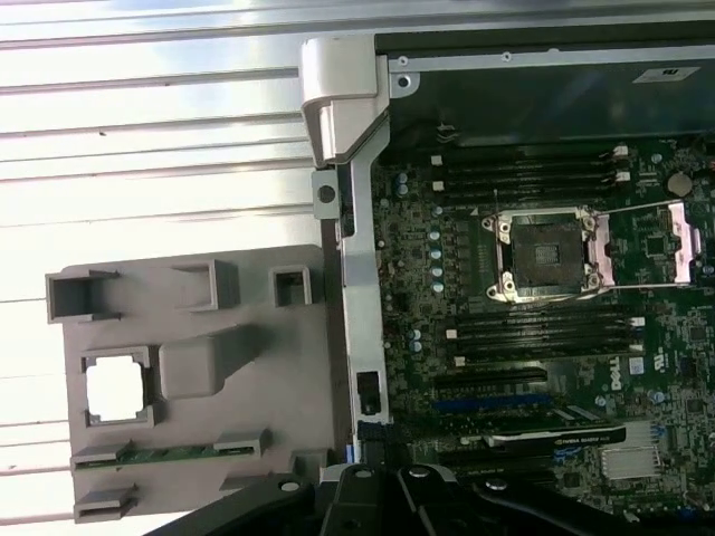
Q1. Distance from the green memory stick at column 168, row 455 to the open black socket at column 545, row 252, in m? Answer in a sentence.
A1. The direct distance between the open black socket at column 545, row 252 and the green memory stick at column 168, row 455 works out to 0.342m.

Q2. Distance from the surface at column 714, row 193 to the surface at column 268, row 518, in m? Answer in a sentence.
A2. The direct distance between the surface at column 268, row 518 and the surface at column 714, row 193 works out to 0.433m.

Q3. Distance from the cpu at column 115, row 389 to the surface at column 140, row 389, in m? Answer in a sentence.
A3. The direct distance between the surface at column 140, row 389 and the cpu at column 115, row 389 works out to 0.019m.

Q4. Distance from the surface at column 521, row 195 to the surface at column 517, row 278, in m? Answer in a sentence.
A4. The direct distance between the surface at column 517, row 278 and the surface at column 521, row 195 works out to 0.068m.

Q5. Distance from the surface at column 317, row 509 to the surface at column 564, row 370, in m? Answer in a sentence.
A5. The direct distance between the surface at column 564, row 370 and the surface at column 317, row 509 works out to 0.307m.

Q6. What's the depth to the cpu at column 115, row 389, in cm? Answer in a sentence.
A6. In camera coordinates, the cpu at column 115, row 389 has a depth of 34.4cm.

